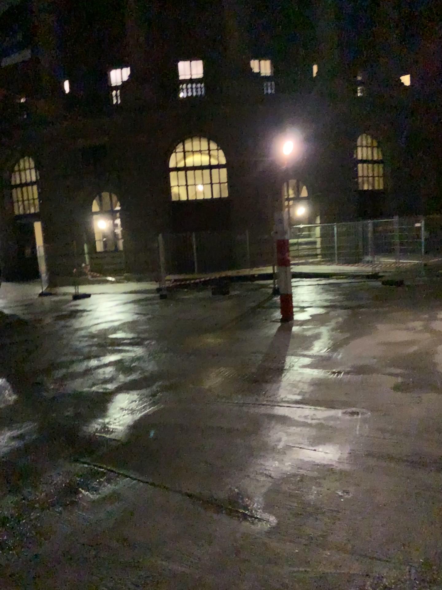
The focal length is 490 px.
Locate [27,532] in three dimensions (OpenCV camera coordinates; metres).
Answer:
(-0.99, 1.25, 2.52)

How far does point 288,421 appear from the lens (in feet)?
12.8

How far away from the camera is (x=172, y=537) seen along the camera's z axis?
7.94ft

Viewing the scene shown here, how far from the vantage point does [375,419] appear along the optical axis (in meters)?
3.82

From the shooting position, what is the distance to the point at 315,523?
2461 millimetres

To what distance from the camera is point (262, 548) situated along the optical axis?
7.52ft

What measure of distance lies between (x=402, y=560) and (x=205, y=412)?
2.27 metres

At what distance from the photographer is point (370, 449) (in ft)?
10.8

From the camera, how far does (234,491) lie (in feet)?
9.28

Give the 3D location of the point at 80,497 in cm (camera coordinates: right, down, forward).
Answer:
(-81, 121, 285)

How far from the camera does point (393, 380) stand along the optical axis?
15.5ft

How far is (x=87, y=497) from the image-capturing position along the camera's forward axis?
284 cm

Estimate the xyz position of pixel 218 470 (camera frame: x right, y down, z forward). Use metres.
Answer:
(-0.01, 1.15, 3.10)

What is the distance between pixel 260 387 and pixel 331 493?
2143 millimetres
